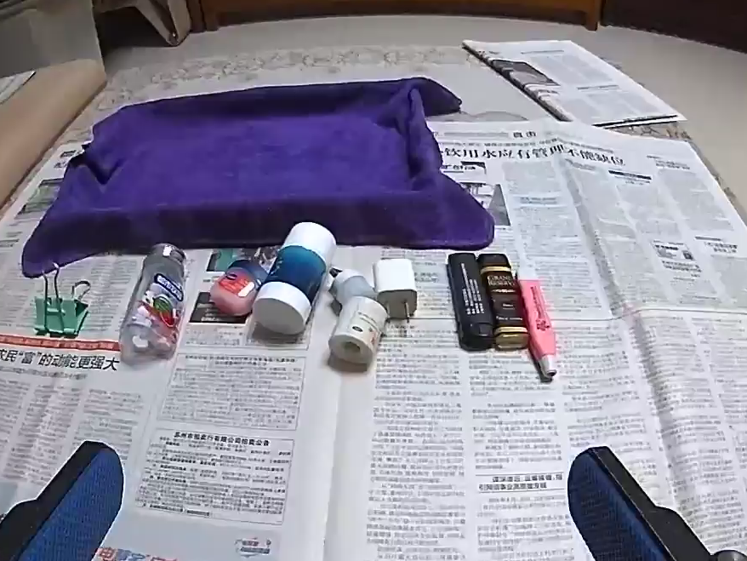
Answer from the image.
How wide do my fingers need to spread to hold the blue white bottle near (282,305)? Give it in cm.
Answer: Approx. 3.3cm
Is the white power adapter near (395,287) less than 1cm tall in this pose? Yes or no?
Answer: No
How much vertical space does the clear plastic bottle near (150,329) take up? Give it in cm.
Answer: Approx. 3.3cm
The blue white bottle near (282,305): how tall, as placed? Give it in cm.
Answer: Approx. 3.4cm
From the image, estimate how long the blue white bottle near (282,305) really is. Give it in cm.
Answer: Approx. 8.1cm
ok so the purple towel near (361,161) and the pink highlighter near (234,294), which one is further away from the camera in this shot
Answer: The purple towel
